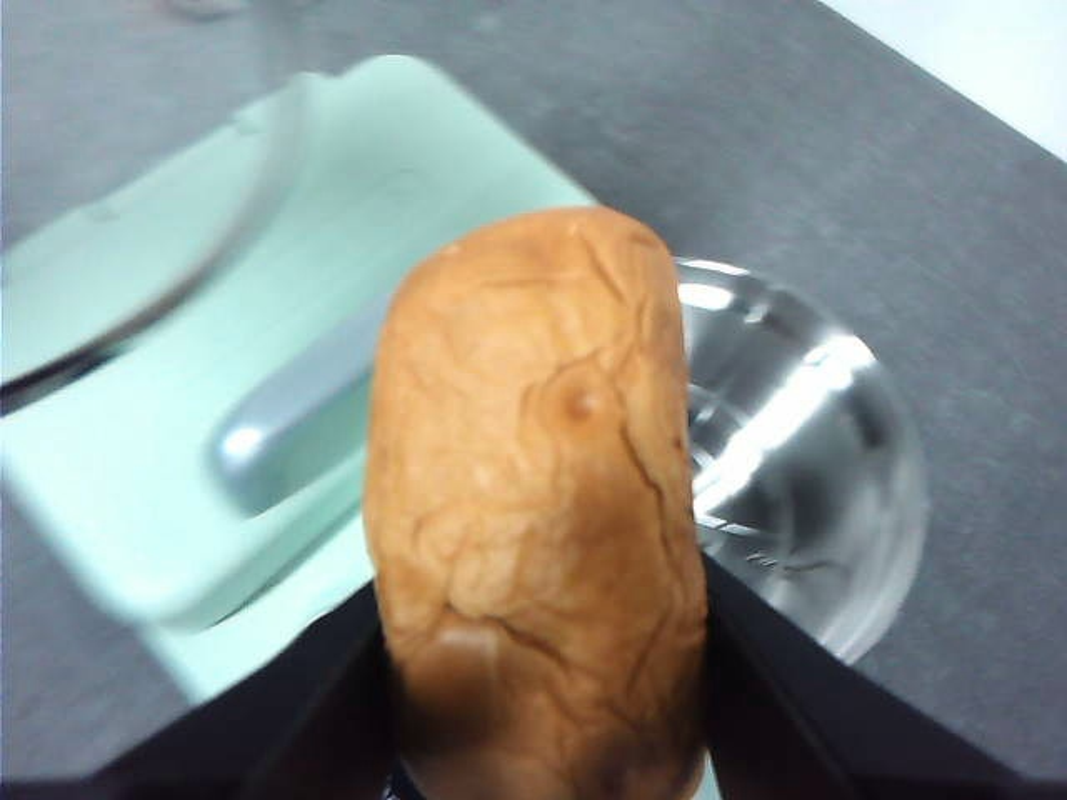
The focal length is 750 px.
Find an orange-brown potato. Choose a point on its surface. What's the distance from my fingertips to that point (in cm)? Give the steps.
Where the fingertips would meet: pixel (552, 578), depth ≈ 12.3 cm
Orange-brown potato: pixel (534, 517), depth ≈ 8.7 cm
Ahead = object depth - fingertip depth = 8.7 - 12.3 = -3.6 cm
Right of the fingertips ≈ -0.2 cm
Down from the fingertips ≈ -1.6 cm
Straight-line distance = √(ahead² + right² + down²) = √((-3.6)² + (-0.2)² + (-1.6)²) = 3.9 cm
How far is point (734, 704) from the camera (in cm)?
9.3
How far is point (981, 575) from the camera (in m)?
0.377
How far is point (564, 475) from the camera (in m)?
0.088
